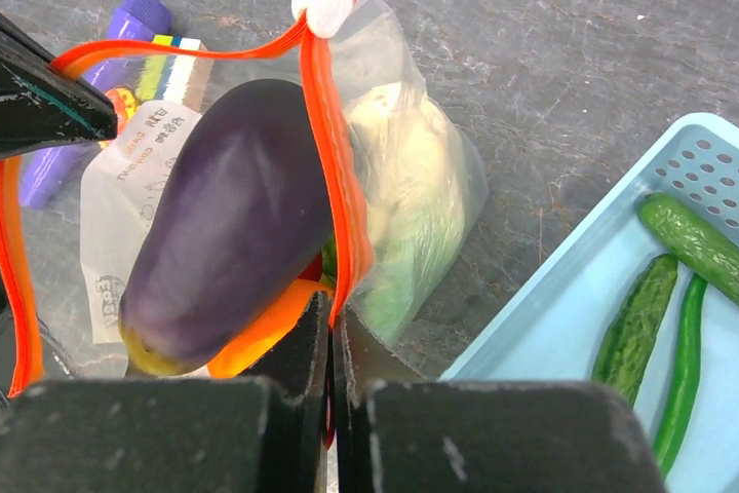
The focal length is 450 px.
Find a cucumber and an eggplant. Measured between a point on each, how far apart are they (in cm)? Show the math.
Cucumber: at (688, 235), depth: about 31.1 cm
Eggplant: at (240, 231), depth: about 17.1 cm
Difference across the image: about 28.6 cm
Depth difference = 31.1 - 17.1 = 14.0 cm
Total distance = sqrt(difference across the image^2 + depth difference^2) = sqrt(28.6^2 + 14.0^2) = 31.8 cm
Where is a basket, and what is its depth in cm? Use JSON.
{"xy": [705, 163], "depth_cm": 29.4}
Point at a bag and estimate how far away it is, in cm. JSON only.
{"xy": [373, 175], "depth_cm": 19.9}
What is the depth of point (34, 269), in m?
0.43
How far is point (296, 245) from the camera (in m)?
0.18
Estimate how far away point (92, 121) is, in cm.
18.1
